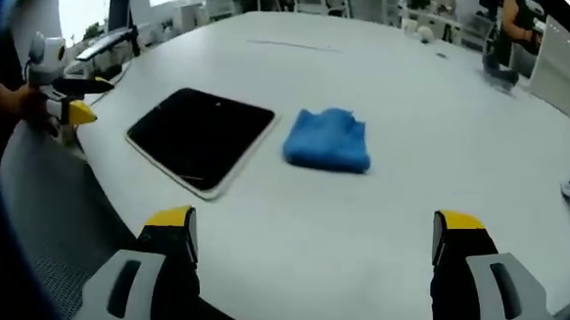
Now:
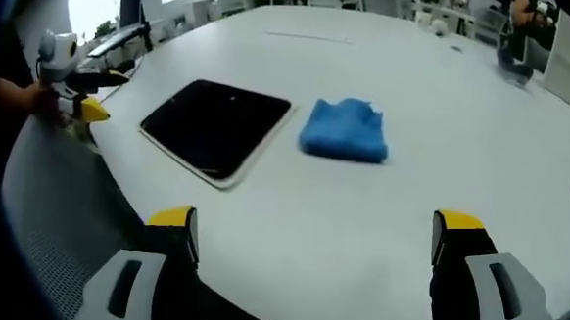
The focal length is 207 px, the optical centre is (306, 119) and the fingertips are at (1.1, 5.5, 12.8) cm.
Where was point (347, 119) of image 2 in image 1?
[330, 129]
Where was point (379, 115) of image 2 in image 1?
[362, 125]
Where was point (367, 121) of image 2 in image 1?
[350, 131]
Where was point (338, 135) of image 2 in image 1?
[321, 145]
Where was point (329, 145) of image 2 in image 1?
[312, 155]
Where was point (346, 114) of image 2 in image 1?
[328, 124]
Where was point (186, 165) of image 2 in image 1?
[172, 175]
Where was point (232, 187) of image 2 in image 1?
[217, 198]
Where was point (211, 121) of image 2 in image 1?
[196, 131]
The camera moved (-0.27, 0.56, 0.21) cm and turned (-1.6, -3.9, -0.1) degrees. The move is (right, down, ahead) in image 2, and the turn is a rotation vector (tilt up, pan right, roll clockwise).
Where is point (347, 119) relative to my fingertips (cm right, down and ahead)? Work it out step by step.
Same point in image 1: (330, 129)
Lens distortion: small
Without the rotation = (330, 129) rotated by (1.6, 3.9, 0.1) degrees = (344, 123)
Shift in y = 123 − 119 = 4 px, too small to triangulate
Estimated depth ≈ 24.6 cm
Right of the camera = (x − centre x) × depth / focal length = (347 − 306) × 24.6 / 207 = 4.9 cm
Down from the camera = (y − centre y) × depth / focal length = (119 − 119) × 24.6 / 207 = 0.0 cm
From the fingertips = (right, down, depth) − fingertips = (4.9, 0.0, 24.6) − (1.1, 5.5, 12.8) = (3.8, -5.5, 11.8) cm
Between the fingers? no
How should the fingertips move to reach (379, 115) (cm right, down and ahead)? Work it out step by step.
Same point in image 1: (362, 125)
Lens distortion: small
Without the rotation = (362, 125) rotated by (1.6, 3.9, 0.1) degrees = (377, 119)
Shift in y = 119 − 115 = 4 px, too small to triangulate
Estimated depth ≈ 26.1 cm
Right of the camera ≈ 9.6 cm
Down from the camera ≈ -0.5 cm
From the fingertips = (right, down, depth) − fingertips = (9.6, -0.5, 26.1) − (1.1, 5.5, 12.8) = (8.5, -6.0, 13.3) cm
Between the fingers? no
